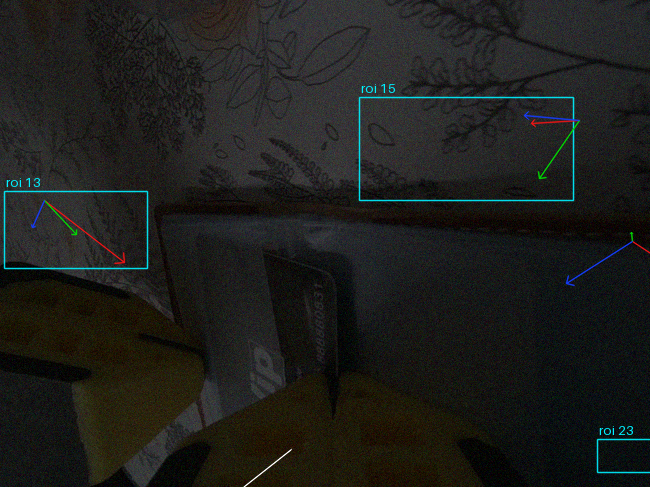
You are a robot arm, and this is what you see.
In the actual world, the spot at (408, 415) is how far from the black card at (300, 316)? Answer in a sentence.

It's about 3.3 cm.

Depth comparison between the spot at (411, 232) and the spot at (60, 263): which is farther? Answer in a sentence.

It would be the spot at (60, 263).

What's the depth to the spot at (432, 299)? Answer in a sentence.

The spot at (432, 299) sits about 7.3 cm away.

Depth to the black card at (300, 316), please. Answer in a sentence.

The depth is 9.3 cm.

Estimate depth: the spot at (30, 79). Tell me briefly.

22.0 cm from the camera.

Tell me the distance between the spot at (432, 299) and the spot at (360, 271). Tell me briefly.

Around 1.7 cm.

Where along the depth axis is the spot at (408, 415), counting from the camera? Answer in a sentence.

It's 7.2 cm away.

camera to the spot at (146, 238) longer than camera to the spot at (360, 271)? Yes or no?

Yes

